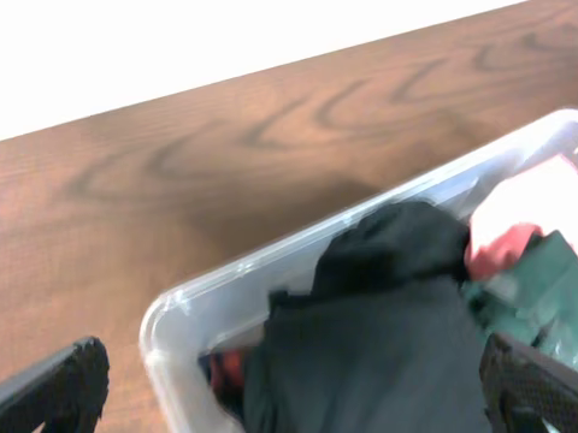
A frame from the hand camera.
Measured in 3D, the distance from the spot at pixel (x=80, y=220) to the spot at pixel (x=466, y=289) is 37 centimetres.
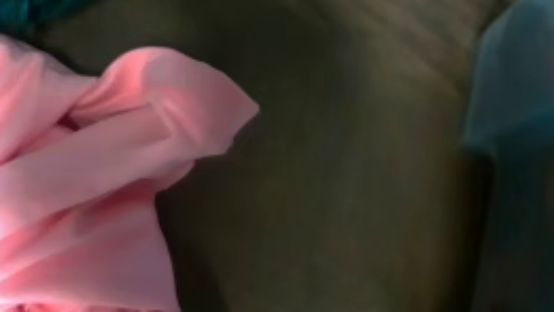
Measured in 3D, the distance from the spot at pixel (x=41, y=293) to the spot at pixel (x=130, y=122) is 7 centimetres.
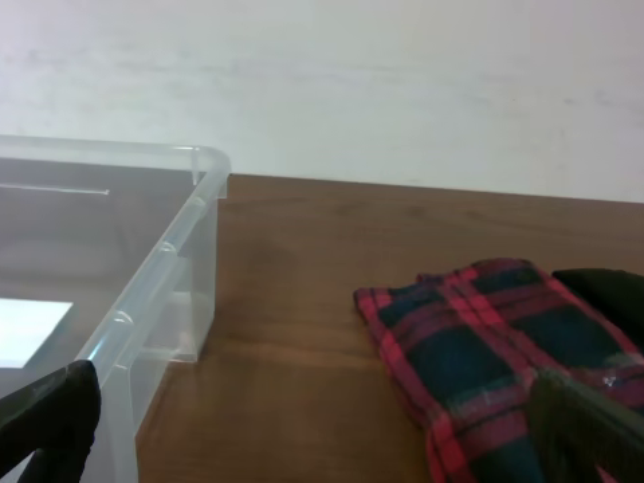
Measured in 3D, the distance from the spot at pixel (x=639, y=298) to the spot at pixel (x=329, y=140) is 39 centimetres.
